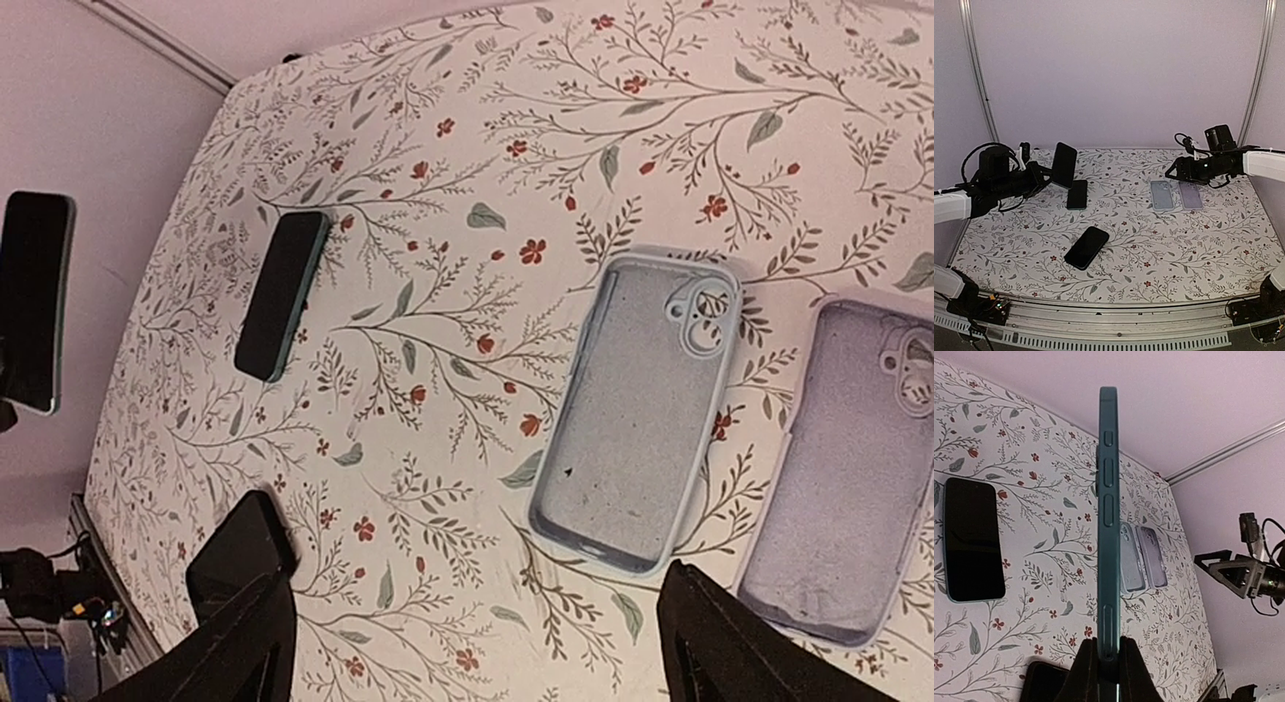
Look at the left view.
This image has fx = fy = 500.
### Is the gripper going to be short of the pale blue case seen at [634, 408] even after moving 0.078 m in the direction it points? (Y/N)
Y

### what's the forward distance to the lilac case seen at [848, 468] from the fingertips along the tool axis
69 mm

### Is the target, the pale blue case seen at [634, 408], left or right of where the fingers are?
right

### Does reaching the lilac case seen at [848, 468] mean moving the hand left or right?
right

